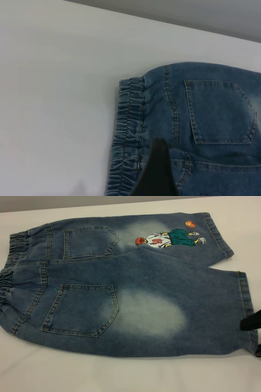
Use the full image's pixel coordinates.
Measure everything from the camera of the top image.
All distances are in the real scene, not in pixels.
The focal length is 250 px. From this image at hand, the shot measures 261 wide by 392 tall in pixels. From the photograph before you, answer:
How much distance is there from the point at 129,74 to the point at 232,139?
0.684ft

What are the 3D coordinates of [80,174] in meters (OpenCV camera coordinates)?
(-0.075, 0.104, 0.356)

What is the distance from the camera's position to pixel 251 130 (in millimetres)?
443

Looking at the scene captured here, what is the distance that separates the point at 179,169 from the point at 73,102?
0.628 feet

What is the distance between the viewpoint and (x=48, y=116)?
0.38 metres

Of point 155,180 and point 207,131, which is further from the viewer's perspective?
point 207,131

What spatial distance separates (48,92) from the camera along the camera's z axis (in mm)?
396

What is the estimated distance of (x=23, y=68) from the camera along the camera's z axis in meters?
0.40

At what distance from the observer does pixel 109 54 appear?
1.487ft

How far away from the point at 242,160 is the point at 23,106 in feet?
1.15

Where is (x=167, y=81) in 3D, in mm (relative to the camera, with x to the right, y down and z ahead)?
(59, -34, 434)

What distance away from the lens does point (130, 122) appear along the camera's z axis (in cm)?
38.5

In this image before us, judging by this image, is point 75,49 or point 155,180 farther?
point 75,49

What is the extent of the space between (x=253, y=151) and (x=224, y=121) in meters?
0.07

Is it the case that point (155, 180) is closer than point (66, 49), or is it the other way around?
point (155, 180)

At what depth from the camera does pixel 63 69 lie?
1.379 feet

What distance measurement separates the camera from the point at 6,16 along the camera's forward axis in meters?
0.44

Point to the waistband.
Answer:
[128, 127]
